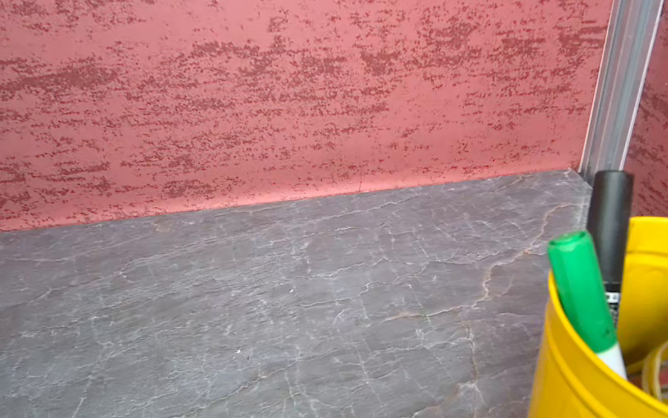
How much farther than pixel (94,361) is pixel (455,141) from the camera? Answer in millimeters. -> About 157 mm.
Report the depth value at pixel (129,99). Answer in millimeters. -> About 453 mm.
How far off is pixel (452,61) from whoever took this picture? Answer in millimeters. -> About 425 mm.
Let me know the depth of pixel (72,67). Answer in millimeters. -> About 441 mm.
Tell me if pixel (518,175) is beyond 230 mm from the camera. -> Yes.
